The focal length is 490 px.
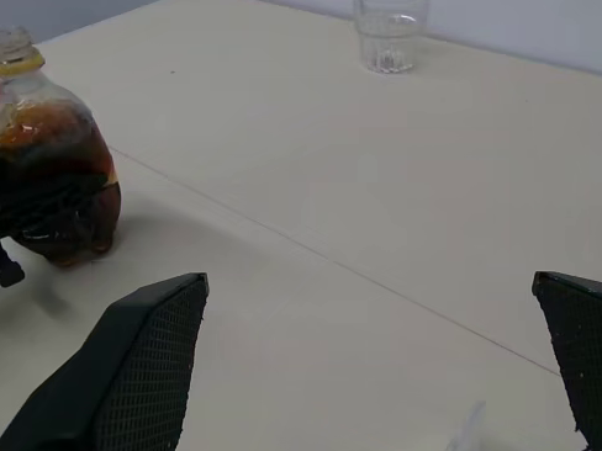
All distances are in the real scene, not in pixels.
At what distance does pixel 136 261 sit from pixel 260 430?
157 millimetres

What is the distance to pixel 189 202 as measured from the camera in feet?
1.282

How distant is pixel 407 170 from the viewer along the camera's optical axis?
0.404 meters

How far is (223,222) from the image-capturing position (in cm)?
36.9

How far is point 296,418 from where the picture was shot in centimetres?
24.8

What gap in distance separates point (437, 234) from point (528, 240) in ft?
0.206

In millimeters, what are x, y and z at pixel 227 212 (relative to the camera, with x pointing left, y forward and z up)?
(56, 378, 10)

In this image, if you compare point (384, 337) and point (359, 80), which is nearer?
point (384, 337)

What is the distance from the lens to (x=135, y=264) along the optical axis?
13.42 inches

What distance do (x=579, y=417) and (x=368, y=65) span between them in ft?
1.698

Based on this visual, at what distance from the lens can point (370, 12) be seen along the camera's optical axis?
51.7 centimetres

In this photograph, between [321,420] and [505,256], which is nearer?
[321,420]

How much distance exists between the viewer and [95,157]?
0.325m

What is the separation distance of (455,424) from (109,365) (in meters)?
0.218

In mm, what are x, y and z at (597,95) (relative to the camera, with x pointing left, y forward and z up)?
(-303, 486, 133)

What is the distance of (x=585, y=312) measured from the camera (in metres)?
0.083

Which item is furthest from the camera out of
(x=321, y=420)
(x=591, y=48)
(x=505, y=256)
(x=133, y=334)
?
(x=591, y=48)

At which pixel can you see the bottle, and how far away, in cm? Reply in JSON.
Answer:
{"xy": [45, 155], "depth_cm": 30.2}
